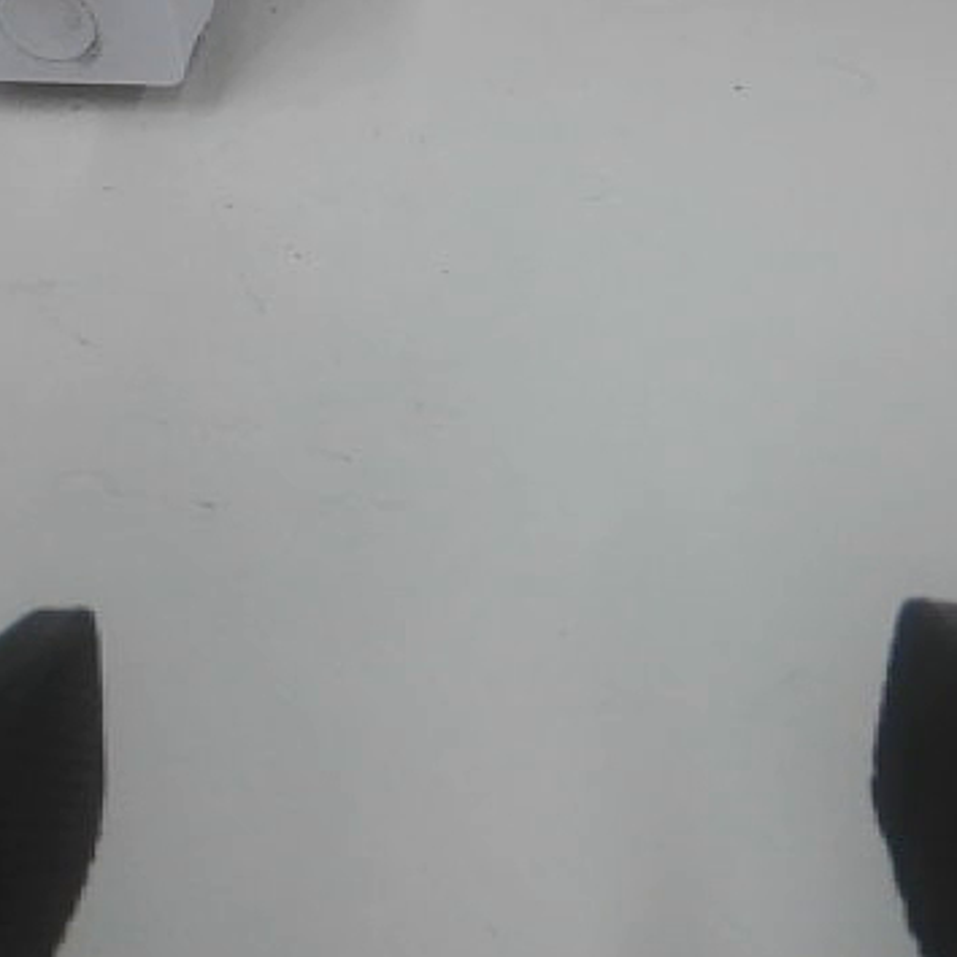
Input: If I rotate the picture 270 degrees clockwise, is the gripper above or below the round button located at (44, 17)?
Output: above
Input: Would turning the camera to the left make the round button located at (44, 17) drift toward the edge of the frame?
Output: no
